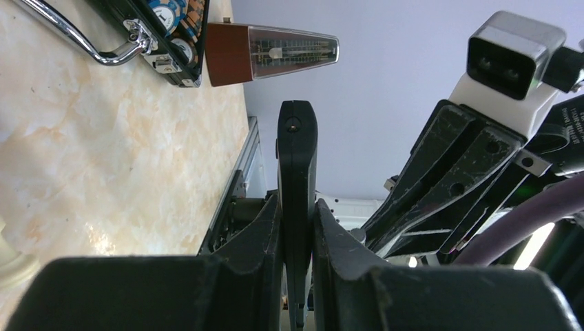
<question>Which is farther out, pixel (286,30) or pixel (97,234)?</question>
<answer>pixel (286,30)</answer>
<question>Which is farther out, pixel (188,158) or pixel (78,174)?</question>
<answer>pixel (188,158)</answer>
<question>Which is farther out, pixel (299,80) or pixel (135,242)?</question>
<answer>pixel (299,80)</answer>
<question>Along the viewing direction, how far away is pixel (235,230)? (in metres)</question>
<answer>approx. 0.532 m</answer>
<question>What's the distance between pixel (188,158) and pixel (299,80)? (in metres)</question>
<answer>approx. 0.408 m</answer>
